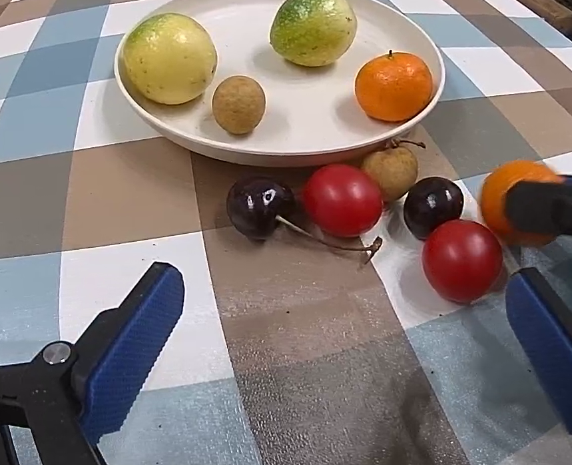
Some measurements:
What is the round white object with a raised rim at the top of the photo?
It is a shallow white dish or plate.
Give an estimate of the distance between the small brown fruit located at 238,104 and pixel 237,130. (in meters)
Straight line: 0.014 m.
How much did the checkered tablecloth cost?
Can't tell from the photo.
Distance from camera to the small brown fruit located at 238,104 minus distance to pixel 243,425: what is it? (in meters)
The small brown fruit located at 238,104 sits 0.056 m further back.
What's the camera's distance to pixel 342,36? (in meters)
Looks like 0.214 m.
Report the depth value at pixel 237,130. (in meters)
I'd estimate 0.193 m.
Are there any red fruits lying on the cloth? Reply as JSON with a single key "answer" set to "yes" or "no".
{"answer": "yes"}
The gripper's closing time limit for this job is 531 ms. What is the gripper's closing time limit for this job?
The gripper's closing time limit is 531 ms.
